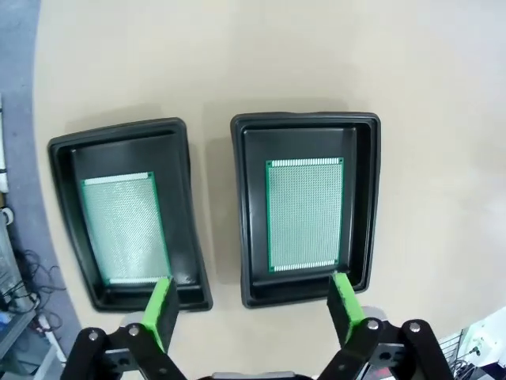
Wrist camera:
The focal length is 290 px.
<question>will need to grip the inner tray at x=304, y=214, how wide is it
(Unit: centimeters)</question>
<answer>7.9 cm</answer>
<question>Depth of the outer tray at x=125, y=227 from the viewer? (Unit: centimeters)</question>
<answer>27.0 cm</answer>
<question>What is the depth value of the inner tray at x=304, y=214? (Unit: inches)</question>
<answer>11.3 in</answer>
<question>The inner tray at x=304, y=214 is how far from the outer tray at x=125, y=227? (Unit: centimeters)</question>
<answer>18.5 cm</answer>
